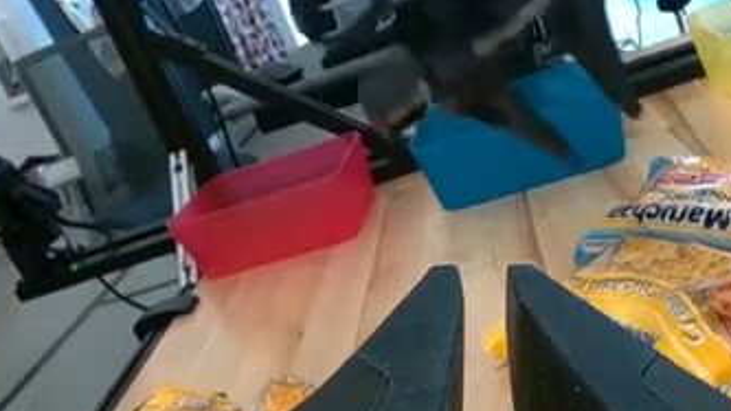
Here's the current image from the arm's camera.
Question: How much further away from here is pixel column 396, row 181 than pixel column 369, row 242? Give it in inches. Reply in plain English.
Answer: The difference in camera distance, pixel column 396, row 181 minus pixel column 369, row 242, is 5.0 inches.

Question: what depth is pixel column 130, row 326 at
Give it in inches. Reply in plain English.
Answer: The depth at pixel column 130, row 326 is 27.6 inches.

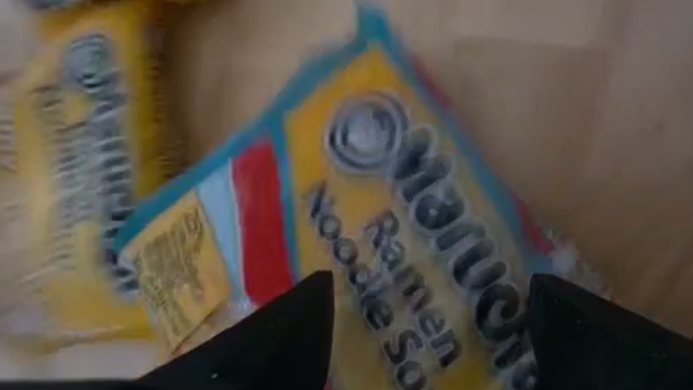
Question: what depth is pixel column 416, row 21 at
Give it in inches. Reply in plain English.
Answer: The depth at pixel column 416, row 21 is 5.9 inches.

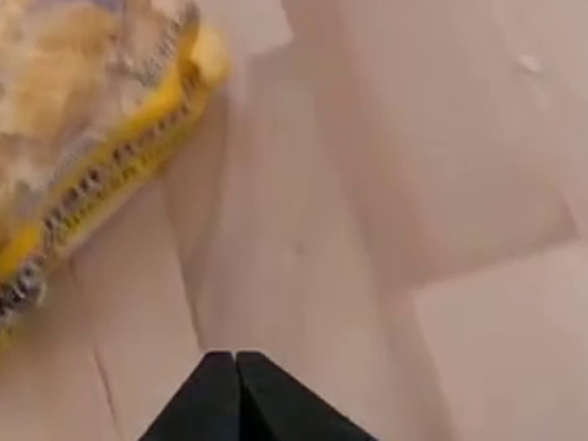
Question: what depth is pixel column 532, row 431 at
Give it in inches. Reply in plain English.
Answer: The depth at pixel column 532, row 431 is 6.0 inches.

